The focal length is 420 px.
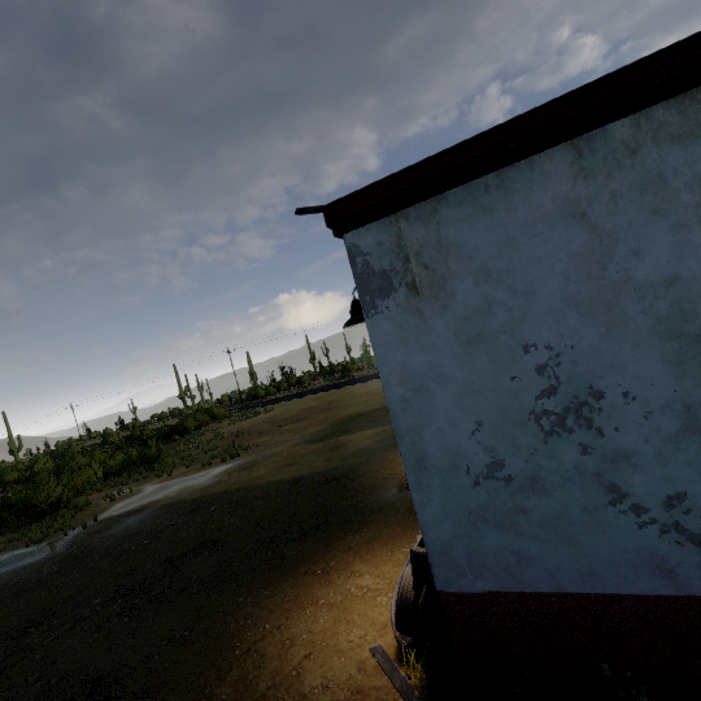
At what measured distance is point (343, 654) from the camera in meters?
4.24

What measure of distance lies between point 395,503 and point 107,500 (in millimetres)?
16715

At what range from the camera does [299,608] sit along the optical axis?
5.36 m

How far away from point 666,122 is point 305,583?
6.41m

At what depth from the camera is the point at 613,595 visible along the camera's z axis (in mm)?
3045

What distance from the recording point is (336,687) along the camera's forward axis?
12.6 ft

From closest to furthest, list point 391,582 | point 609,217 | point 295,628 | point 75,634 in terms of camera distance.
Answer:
point 609,217, point 295,628, point 391,582, point 75,634

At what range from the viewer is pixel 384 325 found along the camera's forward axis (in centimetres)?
350

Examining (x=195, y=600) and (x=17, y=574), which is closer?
(x=195, y=600)

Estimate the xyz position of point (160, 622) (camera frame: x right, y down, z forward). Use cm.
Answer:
(-293, 419, 604)

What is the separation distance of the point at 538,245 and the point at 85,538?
15.6m

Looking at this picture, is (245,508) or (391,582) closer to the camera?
(391,582)

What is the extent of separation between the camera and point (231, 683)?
427 centimetres

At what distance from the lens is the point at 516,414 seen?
10.4 ft

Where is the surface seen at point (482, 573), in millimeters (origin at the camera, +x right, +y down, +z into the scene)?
(1081, 1836, 3395)

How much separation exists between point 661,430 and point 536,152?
2.03 m

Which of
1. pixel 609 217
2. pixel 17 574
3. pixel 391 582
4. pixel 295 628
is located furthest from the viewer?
pixel 17 574

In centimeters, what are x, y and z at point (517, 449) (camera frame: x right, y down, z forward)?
(126, 76, 320)

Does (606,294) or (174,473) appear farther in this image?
(174,473)

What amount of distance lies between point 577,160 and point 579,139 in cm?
13

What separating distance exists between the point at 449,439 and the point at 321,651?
9.75ft

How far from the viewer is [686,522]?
9.33 ft

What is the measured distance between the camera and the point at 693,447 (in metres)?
2.79
